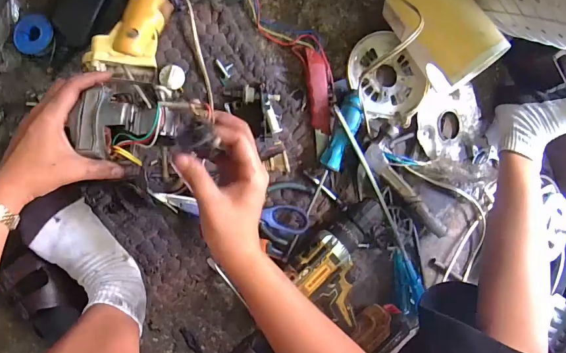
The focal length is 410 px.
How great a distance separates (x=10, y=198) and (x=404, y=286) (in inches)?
22.46

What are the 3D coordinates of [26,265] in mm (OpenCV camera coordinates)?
(-331, 112, 444)

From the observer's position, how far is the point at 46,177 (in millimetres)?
329

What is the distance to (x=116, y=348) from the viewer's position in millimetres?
301

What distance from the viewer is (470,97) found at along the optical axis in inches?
23.60

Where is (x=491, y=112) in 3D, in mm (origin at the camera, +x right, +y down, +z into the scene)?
(362, -119, 623)

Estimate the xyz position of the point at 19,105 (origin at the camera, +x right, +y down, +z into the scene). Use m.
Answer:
(-0.330, -0.106, 0.443)

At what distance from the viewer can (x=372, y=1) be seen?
0.542m

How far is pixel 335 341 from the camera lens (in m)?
0.349

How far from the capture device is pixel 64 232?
41.8 centimetres

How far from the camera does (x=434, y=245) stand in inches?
25.58

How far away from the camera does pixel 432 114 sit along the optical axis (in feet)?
1.902

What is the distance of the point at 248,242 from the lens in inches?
14.12

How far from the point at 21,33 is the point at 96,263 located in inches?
12.16
